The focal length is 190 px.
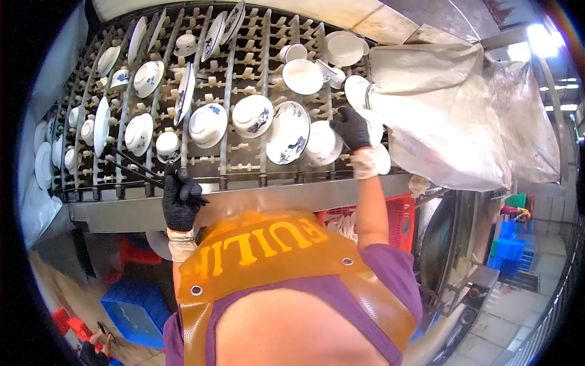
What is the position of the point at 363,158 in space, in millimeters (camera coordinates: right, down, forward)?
(124, -49, 388)

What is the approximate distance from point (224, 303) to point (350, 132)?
0.42m

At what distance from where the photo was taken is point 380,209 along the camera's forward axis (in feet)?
1.29

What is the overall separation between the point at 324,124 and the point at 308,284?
0.40 metres

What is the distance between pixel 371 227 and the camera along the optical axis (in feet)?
1.23

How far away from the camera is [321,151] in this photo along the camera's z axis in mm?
465

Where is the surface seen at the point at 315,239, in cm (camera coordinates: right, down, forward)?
(1.3, 8.2, 25.7)

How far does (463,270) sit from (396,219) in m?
1.46

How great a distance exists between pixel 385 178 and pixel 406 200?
0.922 feet

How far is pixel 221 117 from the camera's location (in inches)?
15.24

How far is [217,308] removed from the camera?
0.472 feet

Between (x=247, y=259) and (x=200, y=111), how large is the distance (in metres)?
0.36

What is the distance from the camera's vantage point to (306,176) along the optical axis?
53.3cm

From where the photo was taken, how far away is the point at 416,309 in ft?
0.51

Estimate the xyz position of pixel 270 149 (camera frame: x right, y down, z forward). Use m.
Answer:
(-0.094, -0.085, 0.488)

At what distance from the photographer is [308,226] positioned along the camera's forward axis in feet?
0.93

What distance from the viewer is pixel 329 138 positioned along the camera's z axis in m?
0.45
